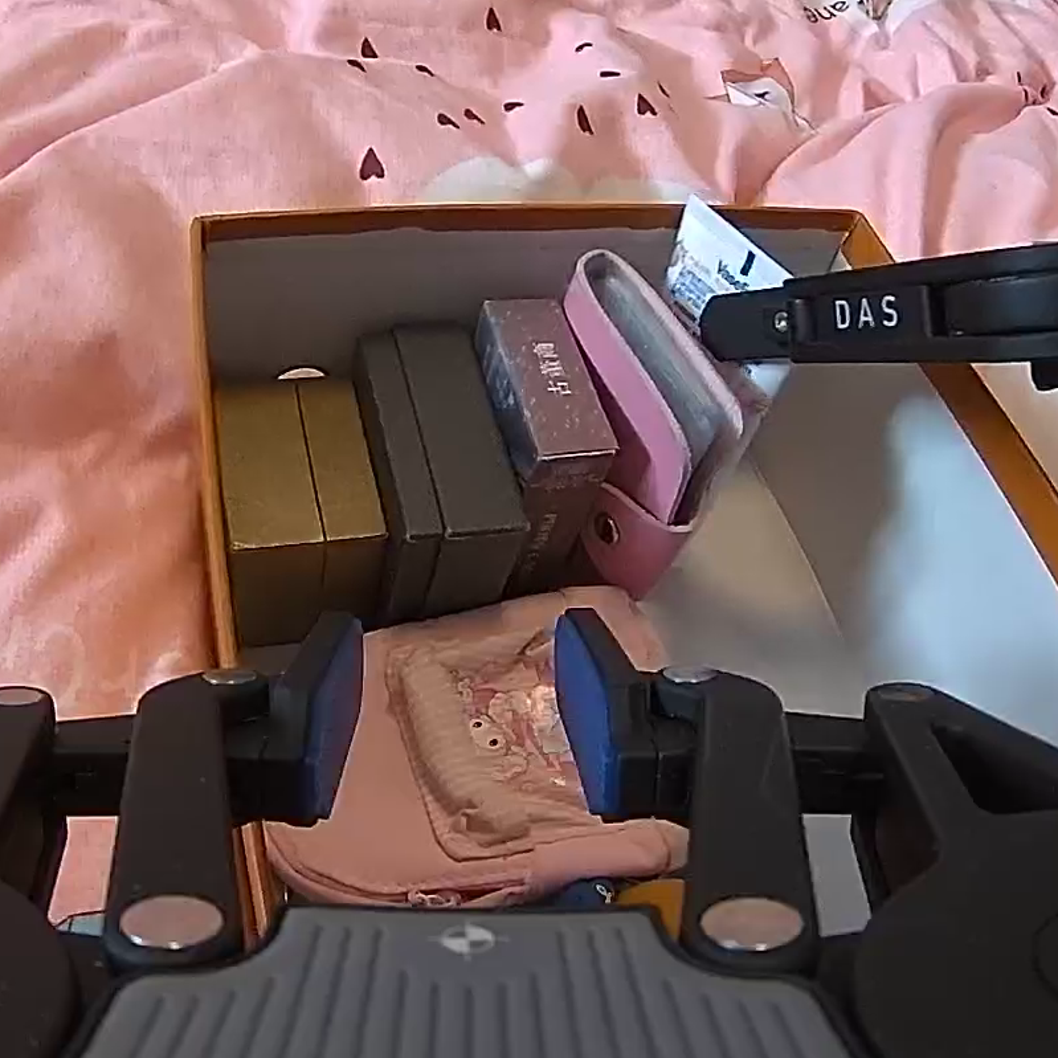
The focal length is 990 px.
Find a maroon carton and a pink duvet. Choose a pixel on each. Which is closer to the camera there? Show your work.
Maroon carton: pixel (547, 391), depth ≈ 26.0 cm
Pink duvet: pixel (64, 73), depth ≈ 39.2 cm
Comparison: 26.0 < 39.2
Answer: maroon carton
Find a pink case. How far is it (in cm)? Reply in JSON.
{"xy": [653, 404], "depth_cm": 25.3}
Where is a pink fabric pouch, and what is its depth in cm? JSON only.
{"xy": [474, 748], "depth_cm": 23.9}
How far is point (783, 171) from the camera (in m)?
0.464
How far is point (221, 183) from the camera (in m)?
0.350
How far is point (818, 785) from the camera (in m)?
0.092
